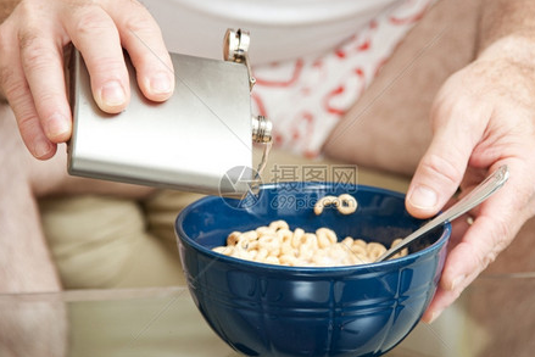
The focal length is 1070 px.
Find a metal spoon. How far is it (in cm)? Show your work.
Position in the image: (455, 208)
Edges: (375, 261), (507, 173)
Size in pixels = sqrt((507 - 375)**2 + (261 - 173)**2) = 159 px
True size ~ 9.2 cm
Distance from the camera = focal length * true size / size in pixels = 1070 * 9.2 / 159 = 61.9 cm
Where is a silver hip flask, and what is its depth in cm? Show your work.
Position in the image: (174, 127)
Edges: (70, 139), (269, 122)
Size in pixels = sqrt((269 - 70)**2 + (139 - 122)**2) = 200 px
True size ~ 11.0 cm
Distance from the camera = focal length * true size / size in pixels = 1070 * 11.0 / 200 = 58.9 cm
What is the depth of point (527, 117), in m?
0.716
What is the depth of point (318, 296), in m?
0.557
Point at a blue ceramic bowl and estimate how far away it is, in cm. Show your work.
Position in the image: (310, 295)
Edges: (183, 266), (434, 288)
Size in pixels = sqrt((434 - 183)**2 + (288 - 266)**2) = 252 px
True size ~ 13.5 cm
Distance from the camera = focal length * true size / size in pixels = 1070 * 13.5 / 252 = 57.3 cm
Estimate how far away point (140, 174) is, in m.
0.580
